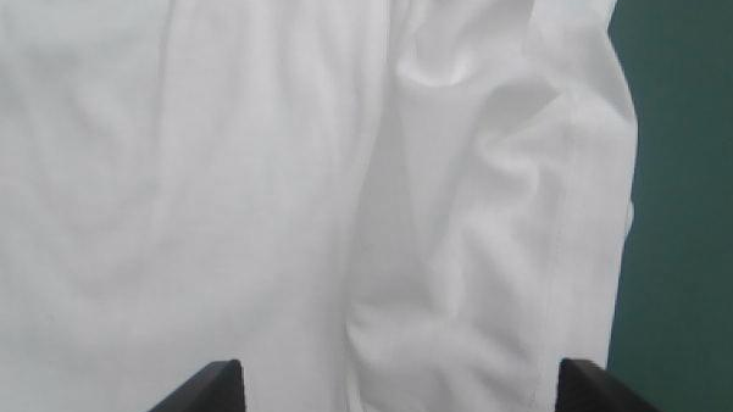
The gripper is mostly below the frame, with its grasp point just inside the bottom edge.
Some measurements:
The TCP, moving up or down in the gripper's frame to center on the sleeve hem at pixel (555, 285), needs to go 2.1 cm down.
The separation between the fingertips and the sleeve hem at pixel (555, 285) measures 12.1 cm.
